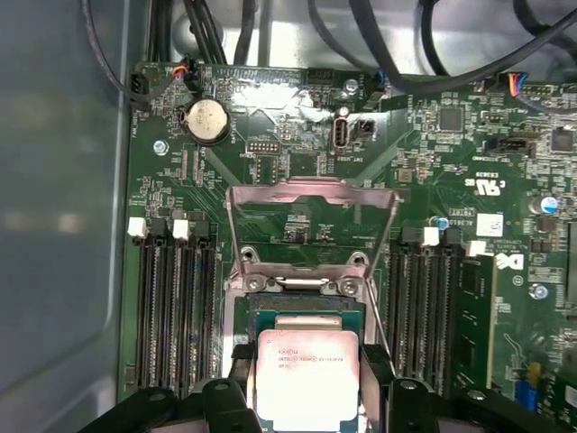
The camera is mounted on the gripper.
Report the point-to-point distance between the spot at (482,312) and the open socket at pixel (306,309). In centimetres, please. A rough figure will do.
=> 8
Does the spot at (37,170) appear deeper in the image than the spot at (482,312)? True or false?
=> False
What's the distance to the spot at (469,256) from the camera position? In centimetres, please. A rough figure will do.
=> 17
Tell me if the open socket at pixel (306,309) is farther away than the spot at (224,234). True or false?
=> False
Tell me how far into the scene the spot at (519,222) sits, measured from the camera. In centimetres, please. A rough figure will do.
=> 18
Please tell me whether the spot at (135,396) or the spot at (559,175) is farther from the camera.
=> spot at (559,175)
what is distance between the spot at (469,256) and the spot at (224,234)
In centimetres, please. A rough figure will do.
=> 12
